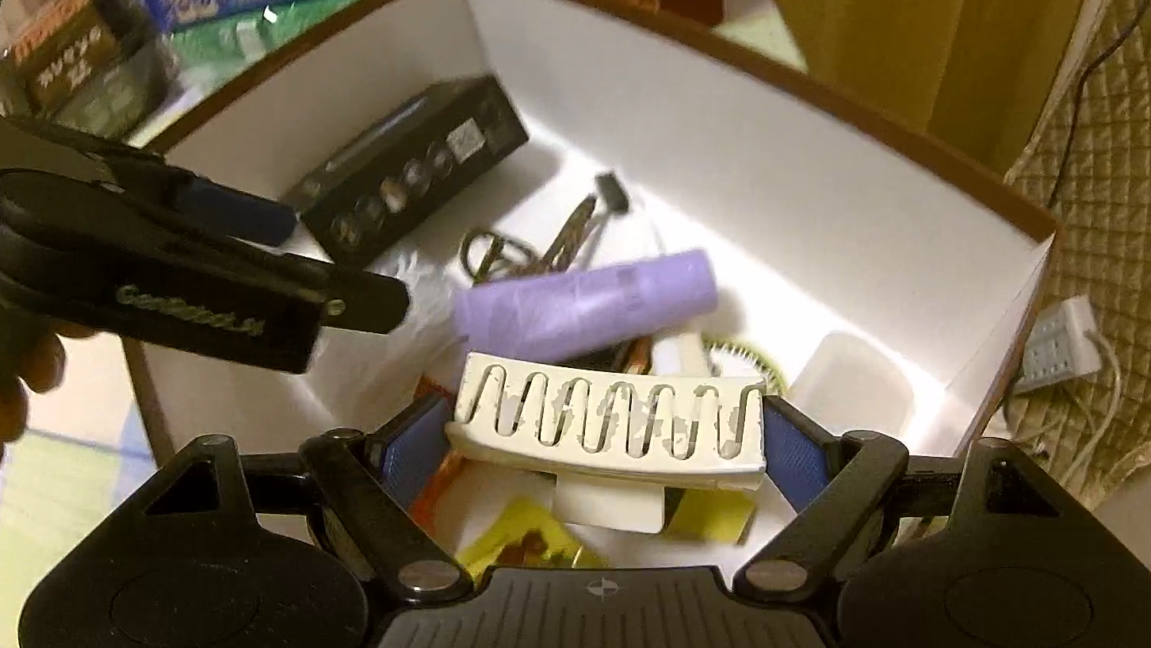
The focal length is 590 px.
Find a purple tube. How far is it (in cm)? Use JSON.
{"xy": [556, 316], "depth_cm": 24.4}
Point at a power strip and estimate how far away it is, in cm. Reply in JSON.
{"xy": [1059, 352], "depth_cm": 44.5}
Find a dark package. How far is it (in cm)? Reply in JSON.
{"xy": [460, 127], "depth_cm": 29.5}
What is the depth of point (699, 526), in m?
0.213
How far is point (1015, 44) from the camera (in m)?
0.576
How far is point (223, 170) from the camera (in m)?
0.280
